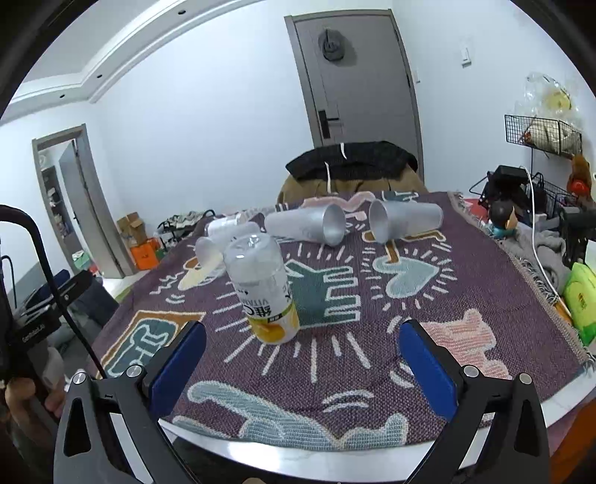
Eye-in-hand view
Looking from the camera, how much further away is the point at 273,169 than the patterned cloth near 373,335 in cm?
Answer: About 156.7cm
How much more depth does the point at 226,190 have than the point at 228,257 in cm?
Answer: About 172.7cm
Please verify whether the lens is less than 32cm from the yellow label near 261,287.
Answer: Yes
